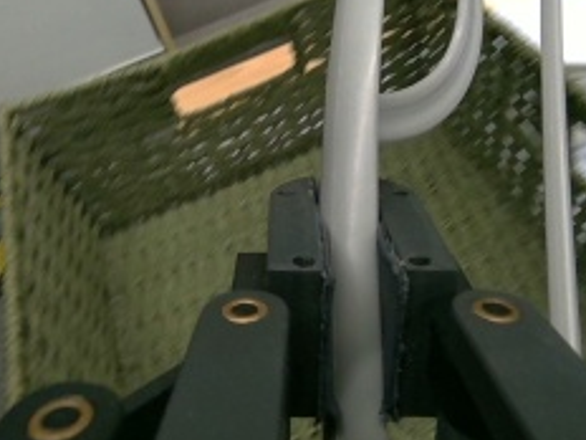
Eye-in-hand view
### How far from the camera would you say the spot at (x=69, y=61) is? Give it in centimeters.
Somewhere near 135.3 centimeters.

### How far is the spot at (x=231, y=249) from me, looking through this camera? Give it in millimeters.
About 349 millimeters from the camera.

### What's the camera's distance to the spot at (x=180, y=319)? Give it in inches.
Its depth is about 12.8 inches.

